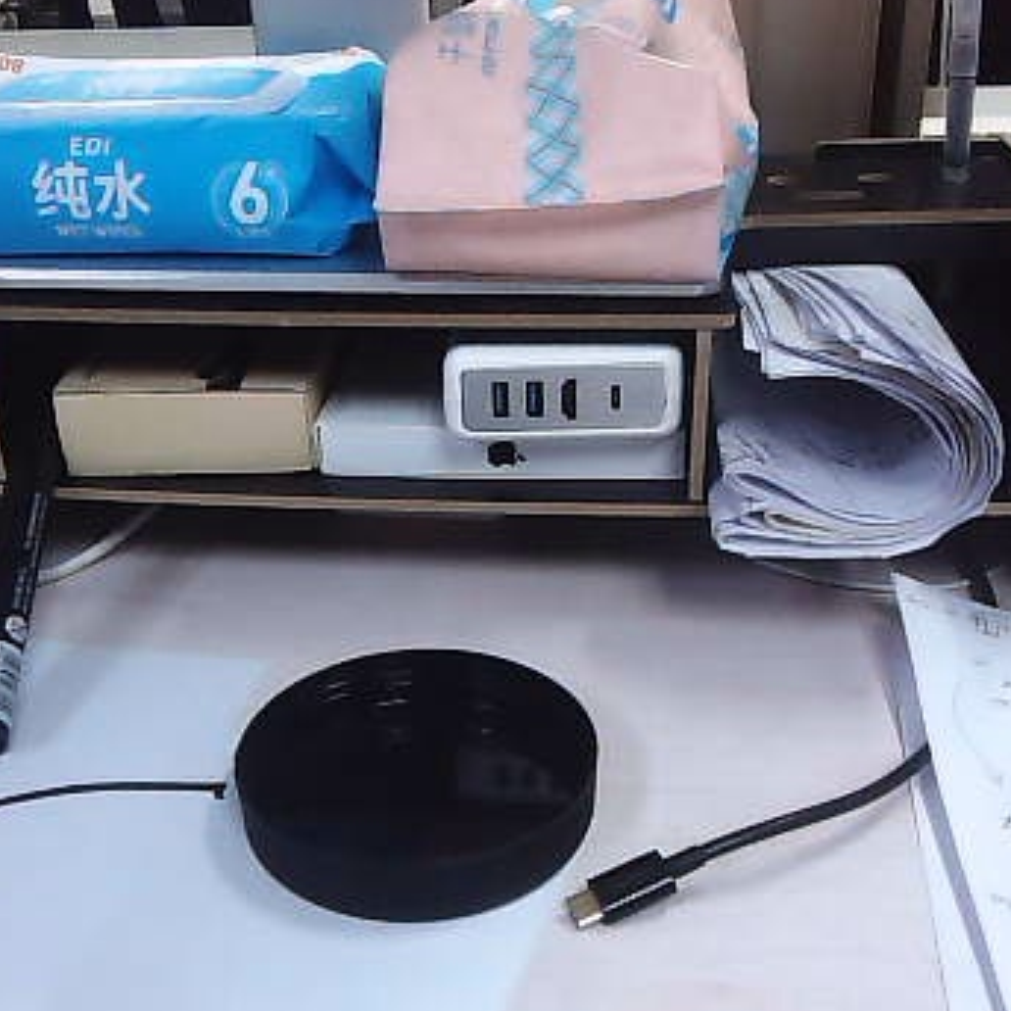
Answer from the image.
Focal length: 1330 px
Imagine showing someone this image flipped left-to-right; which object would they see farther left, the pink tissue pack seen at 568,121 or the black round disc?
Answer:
The pink tissue pack.
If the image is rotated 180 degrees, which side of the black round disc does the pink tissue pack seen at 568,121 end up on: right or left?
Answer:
Left.
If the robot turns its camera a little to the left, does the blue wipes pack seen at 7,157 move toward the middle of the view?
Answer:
Yes.
